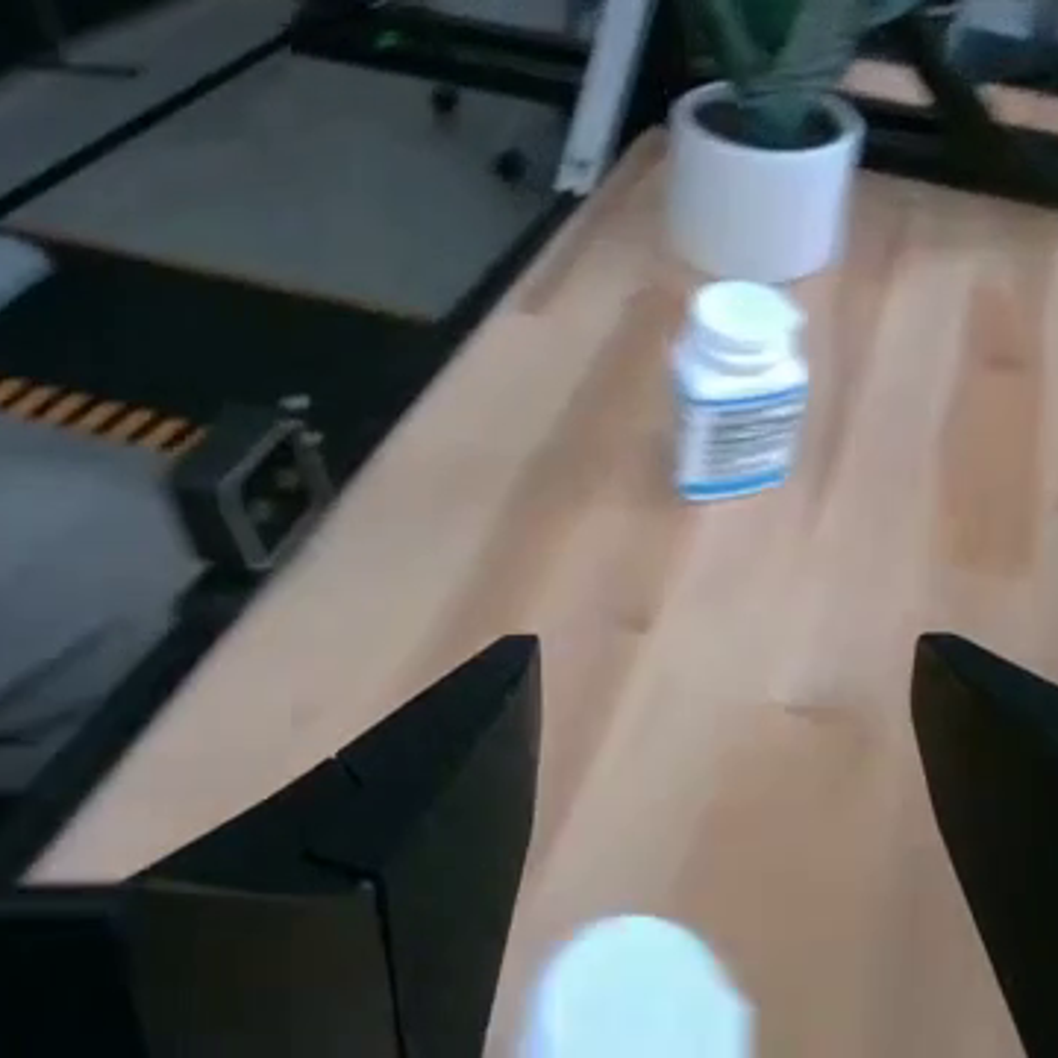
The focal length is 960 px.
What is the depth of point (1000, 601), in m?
0.387
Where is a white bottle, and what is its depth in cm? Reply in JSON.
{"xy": [742, 377], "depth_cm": 36.9}
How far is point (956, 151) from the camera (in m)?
0.621
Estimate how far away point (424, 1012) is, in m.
0.066
